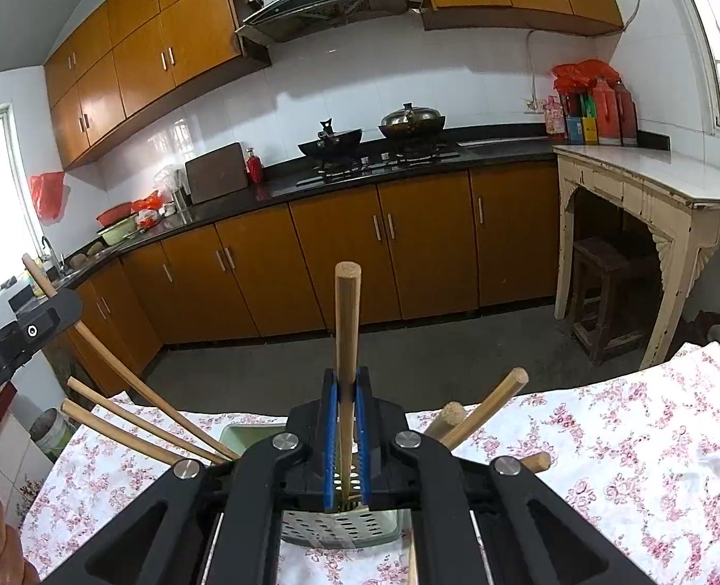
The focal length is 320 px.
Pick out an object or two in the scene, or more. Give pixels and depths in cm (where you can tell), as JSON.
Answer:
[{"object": "vertical chopstick", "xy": [347, 333], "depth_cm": 9.9}, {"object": "cream side table", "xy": [659, 193]}, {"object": "loose chopstick", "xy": [410, 579]}, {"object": "tablecloth", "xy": [606, 453]}]

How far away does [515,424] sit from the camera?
1.078 ft

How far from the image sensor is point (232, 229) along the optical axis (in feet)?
4.50

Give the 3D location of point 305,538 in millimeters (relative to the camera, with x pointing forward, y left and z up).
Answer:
(235, 49, -233)

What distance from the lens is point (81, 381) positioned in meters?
1.19

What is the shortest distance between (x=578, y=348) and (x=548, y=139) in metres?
1.11

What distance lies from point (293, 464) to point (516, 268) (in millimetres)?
1487

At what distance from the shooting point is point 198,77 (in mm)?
1202

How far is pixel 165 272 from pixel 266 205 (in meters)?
0.74

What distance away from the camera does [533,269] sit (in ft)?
4.42

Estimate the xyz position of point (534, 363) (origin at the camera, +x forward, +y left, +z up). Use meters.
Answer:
(1.146, -0.710, -0.285)

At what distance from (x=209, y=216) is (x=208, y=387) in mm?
854

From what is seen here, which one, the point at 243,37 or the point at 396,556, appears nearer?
the point at 396,556

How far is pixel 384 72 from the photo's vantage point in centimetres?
143.8

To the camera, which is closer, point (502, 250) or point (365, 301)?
point (502, 250)

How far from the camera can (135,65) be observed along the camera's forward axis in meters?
1.11

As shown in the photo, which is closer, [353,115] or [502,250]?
[502,250]

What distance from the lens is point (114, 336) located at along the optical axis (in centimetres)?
139.6
